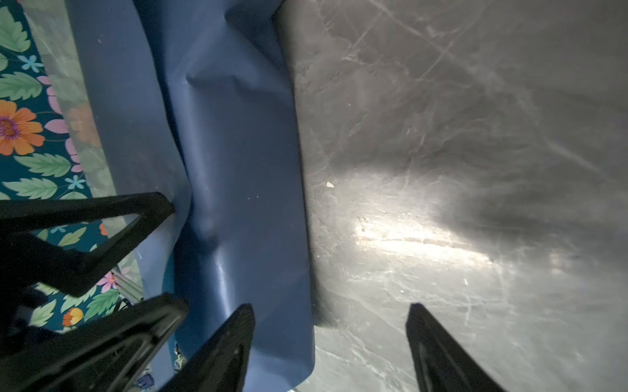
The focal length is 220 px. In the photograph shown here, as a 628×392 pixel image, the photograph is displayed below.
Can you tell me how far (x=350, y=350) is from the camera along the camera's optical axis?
19.1cm

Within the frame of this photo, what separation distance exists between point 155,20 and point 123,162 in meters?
0.098

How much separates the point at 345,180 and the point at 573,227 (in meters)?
0.113

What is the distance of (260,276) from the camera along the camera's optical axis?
0.444 feet

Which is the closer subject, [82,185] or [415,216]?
[415,216]

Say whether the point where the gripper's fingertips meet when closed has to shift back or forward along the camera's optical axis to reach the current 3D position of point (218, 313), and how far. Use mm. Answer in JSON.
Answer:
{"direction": "forward", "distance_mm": 31}

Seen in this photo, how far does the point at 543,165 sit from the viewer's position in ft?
0.320

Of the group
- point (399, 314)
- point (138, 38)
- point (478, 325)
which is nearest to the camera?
point (138, 38)

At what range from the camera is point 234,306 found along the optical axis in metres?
0.124

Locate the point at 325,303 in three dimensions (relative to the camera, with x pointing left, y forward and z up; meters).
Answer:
(0.003, 0.193, -0.095)

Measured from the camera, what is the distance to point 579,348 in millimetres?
107

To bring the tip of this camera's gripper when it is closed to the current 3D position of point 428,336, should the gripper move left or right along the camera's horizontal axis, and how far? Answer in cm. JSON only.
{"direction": "right", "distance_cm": 3.4}

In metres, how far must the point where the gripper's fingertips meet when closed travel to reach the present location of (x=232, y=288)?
0.060

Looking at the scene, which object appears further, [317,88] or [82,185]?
[82,185]

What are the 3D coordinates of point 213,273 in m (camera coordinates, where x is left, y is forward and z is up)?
(0.063, 0.119, -0.043)

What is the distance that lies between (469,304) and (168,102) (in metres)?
0.191

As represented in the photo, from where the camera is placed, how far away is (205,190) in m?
0.109

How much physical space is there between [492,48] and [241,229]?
147 mm

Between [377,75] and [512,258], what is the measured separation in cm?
11.5

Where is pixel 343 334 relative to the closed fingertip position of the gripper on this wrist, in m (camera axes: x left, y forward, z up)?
(-0.014, 0.096, -0.068)

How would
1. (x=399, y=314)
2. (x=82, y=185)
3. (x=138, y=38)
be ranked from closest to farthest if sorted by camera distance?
(x=138, y=38) → (x=399, y=314) → (x=82, y=185)

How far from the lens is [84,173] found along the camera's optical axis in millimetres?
502

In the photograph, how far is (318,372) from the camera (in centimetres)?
22.4

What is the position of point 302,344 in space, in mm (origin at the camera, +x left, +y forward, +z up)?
(21, 168, -112)

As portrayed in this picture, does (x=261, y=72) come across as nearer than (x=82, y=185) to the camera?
Yes

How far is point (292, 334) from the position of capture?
161 millimetres

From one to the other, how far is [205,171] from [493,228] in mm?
148
